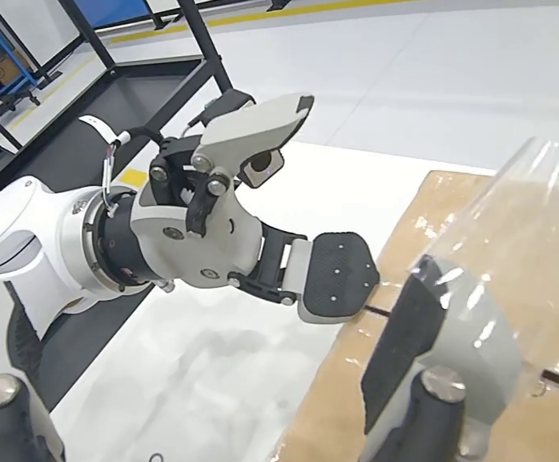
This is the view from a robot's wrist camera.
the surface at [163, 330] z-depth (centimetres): 47.6
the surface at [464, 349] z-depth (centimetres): 8.0
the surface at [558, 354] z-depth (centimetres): 18.9
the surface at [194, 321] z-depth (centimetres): 47.1
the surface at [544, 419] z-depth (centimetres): 17.7
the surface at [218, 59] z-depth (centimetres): 69.3
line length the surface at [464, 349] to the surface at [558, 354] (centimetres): 14.8
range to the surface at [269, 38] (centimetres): 244.4
